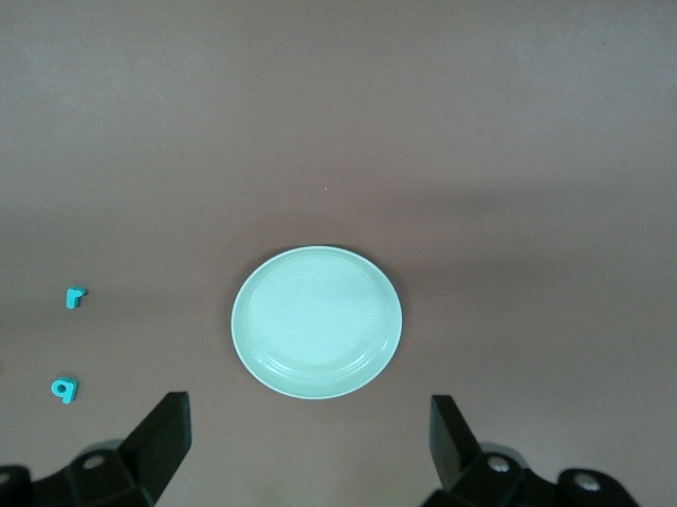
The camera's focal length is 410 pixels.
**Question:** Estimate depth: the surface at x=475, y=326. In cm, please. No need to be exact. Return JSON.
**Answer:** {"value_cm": 52}

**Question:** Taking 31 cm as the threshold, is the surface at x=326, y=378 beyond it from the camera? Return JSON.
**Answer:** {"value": true}

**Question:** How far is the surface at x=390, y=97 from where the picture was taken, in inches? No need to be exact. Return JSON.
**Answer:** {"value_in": 17}

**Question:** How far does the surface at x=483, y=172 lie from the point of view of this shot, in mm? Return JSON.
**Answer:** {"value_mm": 461}

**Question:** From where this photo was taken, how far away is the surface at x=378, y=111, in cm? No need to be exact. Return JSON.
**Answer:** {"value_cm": 43}

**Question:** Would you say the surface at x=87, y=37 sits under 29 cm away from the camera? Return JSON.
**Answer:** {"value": false}

